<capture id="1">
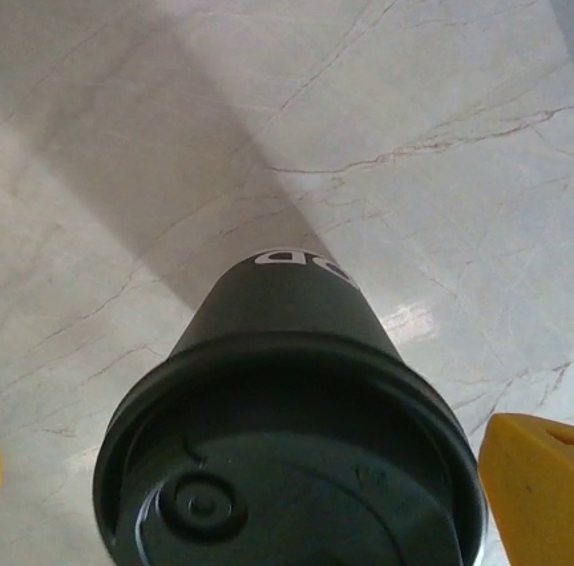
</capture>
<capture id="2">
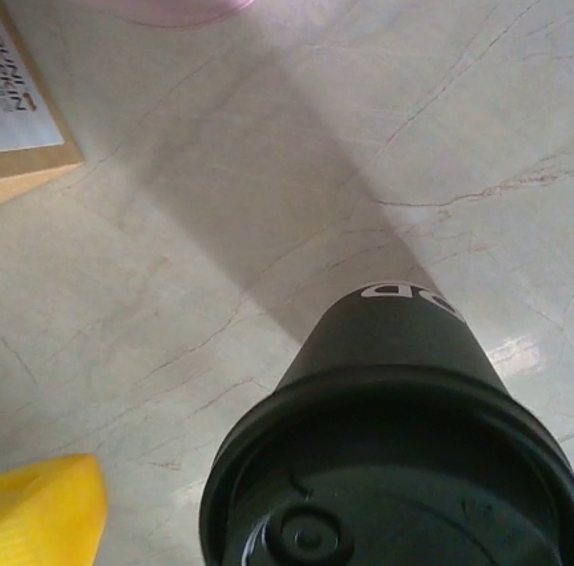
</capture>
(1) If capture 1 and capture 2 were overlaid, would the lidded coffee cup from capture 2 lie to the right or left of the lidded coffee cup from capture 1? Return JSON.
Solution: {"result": "right"}
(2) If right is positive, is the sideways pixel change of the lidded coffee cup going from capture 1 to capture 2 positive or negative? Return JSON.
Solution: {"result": "positive"}
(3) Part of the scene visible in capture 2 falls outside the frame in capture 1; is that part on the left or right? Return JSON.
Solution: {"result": "left"}
